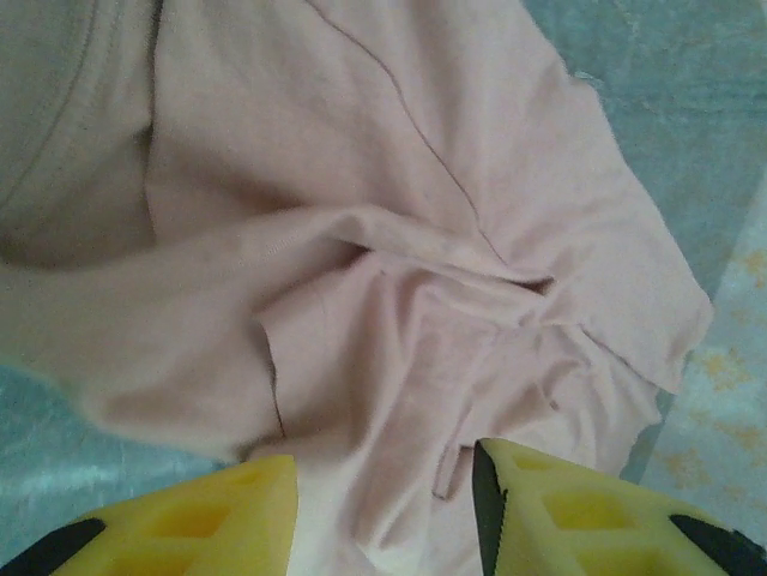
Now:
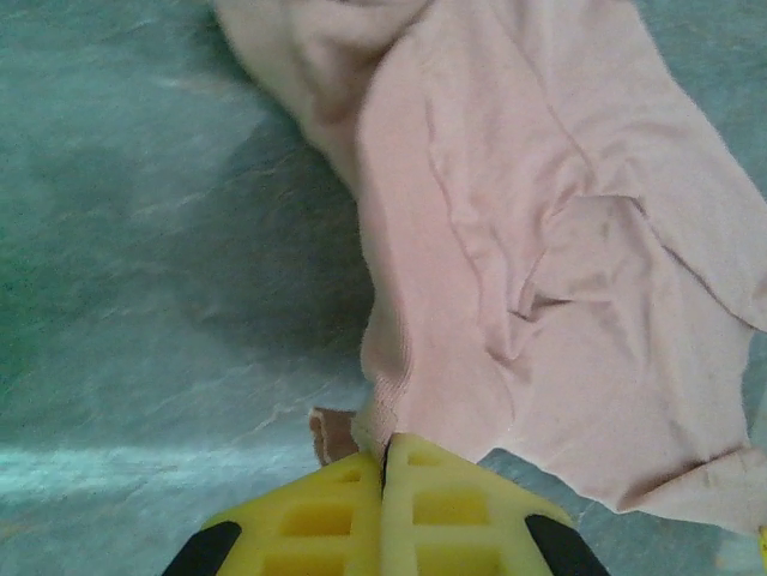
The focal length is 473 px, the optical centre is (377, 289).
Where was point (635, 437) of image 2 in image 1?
hidden
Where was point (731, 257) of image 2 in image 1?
[652, 330]
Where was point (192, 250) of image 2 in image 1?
out of view
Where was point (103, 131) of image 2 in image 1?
out of view
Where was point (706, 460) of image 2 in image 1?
hidden
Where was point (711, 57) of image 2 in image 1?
[660, 133]
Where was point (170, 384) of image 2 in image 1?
out of view
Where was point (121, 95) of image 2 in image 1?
out of view
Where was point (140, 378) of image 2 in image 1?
out of view
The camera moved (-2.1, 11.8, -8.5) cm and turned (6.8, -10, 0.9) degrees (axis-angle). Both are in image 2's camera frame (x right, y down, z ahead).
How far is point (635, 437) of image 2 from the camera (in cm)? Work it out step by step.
Same point in image 1: hidden, so can't triangulate
Depth by eye ≈ 44.1 cm
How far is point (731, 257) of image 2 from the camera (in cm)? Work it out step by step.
Same point in image 1: (652, 330)
Lens distortion: small
Corrected for the turn = (652, 330) rotated by (-6.8, 10, -0.9) degrees = (784, 391)
Disparity in y = 391 − 257 = 134 px
Pixels from centre = 391 − 289 = 102 px
Depth = (focal length × move down − pixels from centre × move ahead) ÷ disparity = (473 × 11.8 − 102 × (-8.5)) ÷ 134 = (5581.4 − (-867)) ÷ 134 = 6448.4 ÷ 134 = 48.1 cm
